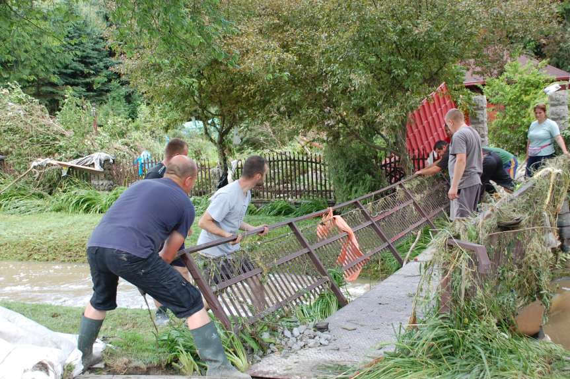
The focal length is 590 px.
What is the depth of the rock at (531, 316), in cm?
475.4
